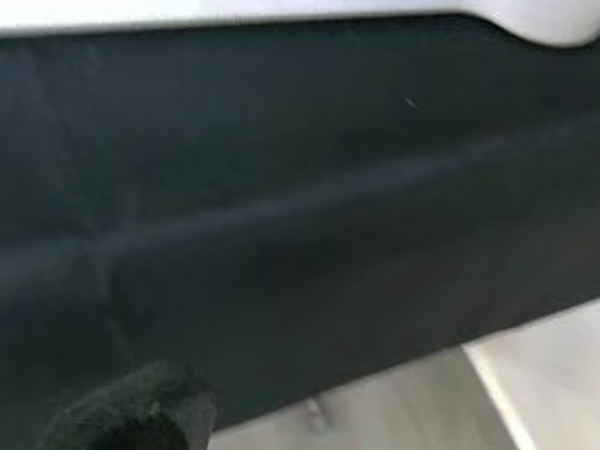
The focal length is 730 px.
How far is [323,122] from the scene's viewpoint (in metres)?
0.22

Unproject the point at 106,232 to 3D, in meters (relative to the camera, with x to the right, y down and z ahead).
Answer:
(-0.049, 0.002, 0.194)

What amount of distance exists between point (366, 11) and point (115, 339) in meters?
0.13

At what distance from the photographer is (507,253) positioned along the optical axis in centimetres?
26.8

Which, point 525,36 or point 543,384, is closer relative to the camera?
point 525,36

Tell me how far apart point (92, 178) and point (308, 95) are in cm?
6.9

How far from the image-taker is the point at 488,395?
2.753 feet

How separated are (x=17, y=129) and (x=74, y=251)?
39 millimetres

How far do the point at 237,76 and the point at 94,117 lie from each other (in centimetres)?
4.4

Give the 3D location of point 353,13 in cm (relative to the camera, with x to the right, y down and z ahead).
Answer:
(1.9, -7.0, 24.8)

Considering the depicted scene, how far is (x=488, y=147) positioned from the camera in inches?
9.17

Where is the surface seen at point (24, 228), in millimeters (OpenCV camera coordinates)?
(-69, 1, 193)

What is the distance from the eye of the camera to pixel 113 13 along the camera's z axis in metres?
0.23

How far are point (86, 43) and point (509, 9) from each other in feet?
0.44

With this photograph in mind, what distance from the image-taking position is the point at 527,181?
24.5cm

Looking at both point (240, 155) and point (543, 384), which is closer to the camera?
point (240, 155)

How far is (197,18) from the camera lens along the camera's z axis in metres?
0.23

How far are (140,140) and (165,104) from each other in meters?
0.01

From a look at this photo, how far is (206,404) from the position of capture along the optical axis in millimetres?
98

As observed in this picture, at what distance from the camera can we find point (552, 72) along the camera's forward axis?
256 mm
